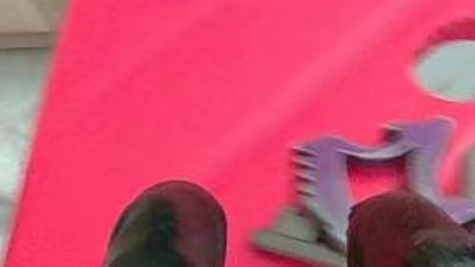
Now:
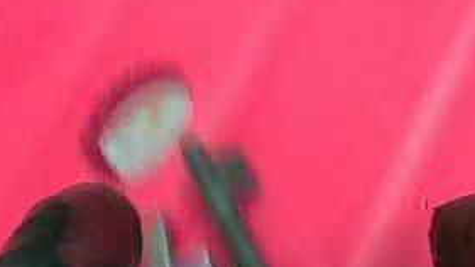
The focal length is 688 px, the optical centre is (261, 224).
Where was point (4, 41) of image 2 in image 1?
out of view
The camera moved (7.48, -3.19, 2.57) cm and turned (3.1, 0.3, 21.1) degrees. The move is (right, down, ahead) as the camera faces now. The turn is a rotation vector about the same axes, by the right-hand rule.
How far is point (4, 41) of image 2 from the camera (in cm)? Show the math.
Match in image 1: out of view, so can't triangulate
Depth ≈ 19.5 cm
